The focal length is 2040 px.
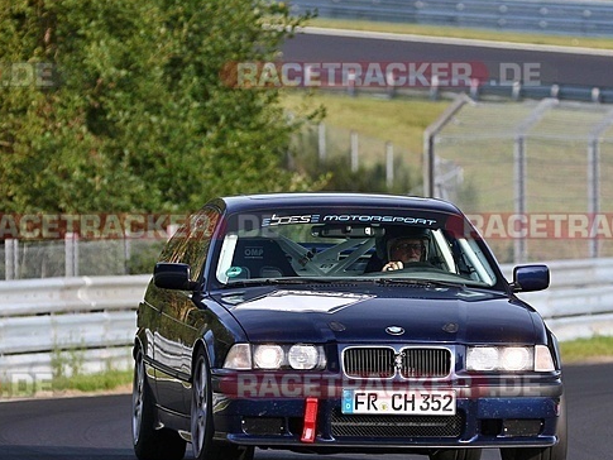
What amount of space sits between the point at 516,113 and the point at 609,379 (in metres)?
9.74

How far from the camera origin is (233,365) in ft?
32.9

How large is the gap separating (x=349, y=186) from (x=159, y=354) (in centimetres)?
2806

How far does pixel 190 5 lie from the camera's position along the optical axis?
2846 cm

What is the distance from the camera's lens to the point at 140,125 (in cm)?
2706

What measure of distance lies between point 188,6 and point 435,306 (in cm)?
1857

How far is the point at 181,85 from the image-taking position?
28.0 metres

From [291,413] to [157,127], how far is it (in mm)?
17720

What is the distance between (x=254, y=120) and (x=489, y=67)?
14.4 meters

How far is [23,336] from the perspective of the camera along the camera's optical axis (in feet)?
63.6

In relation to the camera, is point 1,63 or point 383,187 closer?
point 1,63

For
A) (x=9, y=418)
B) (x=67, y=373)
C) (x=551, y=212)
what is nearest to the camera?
(x=9, y=418)

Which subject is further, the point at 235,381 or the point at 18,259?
the point at 18,259

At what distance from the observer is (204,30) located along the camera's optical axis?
2882cm

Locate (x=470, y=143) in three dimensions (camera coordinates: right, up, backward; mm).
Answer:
(3499, 1845, -43462)

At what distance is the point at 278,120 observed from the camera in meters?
29.4

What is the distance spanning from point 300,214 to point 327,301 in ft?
3.60

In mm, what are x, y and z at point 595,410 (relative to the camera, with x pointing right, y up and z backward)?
(2293, -1427, -16110)

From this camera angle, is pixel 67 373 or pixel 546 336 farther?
pixel 67 373

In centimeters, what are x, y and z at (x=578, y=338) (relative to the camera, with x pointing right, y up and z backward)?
(330, -131, -2474)

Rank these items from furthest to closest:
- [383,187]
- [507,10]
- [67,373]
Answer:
[507,10] > [383,187] > [67,373]

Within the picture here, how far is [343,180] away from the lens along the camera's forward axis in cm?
3983

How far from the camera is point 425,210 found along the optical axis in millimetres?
11564
